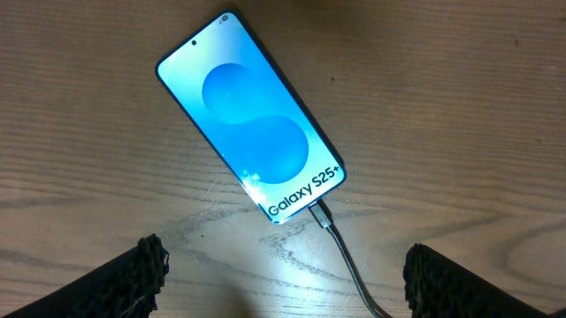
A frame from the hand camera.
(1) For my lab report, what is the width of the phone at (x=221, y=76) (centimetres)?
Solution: Roughly 7.6 cm.
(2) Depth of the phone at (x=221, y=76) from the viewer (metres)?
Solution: Estimated at 0.212 m.
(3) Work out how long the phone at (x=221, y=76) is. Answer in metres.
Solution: Approximately 0.156 m.
